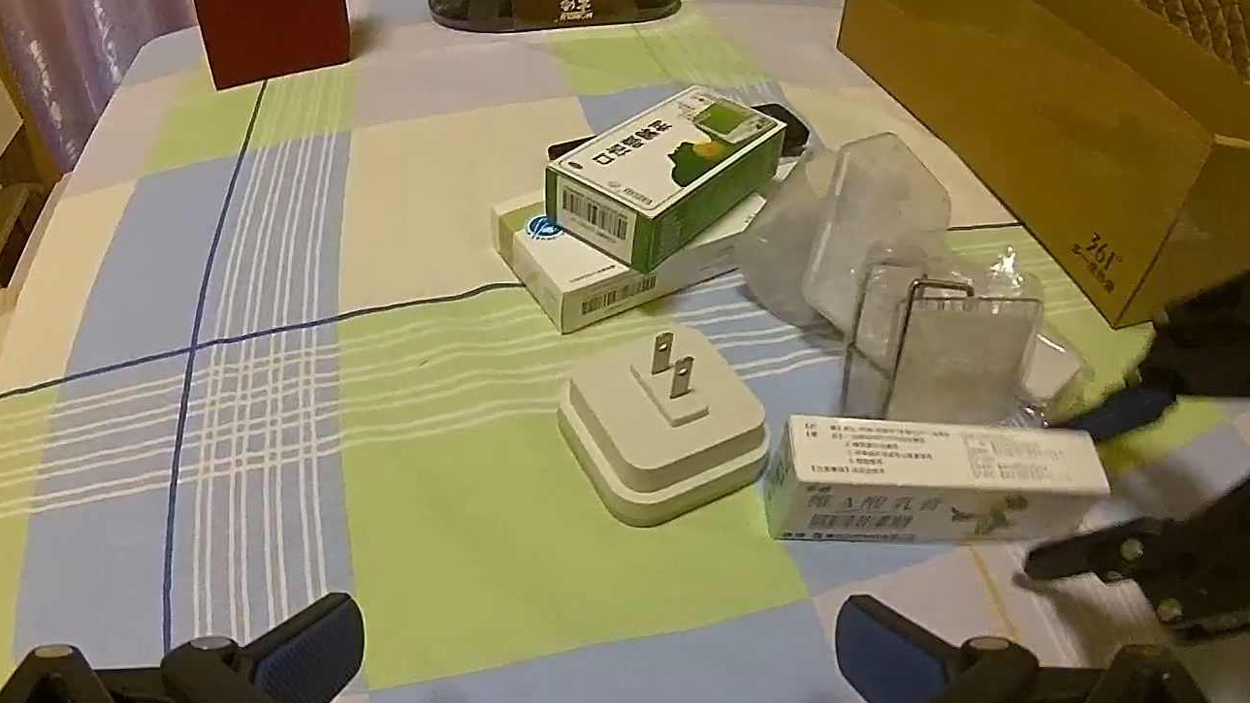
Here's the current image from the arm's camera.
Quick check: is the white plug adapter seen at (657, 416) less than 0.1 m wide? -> yes
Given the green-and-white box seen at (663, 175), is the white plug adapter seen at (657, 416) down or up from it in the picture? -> down
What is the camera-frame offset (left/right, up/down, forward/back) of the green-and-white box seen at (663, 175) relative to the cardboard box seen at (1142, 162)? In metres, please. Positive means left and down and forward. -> +0.248, +0.029, +0.016
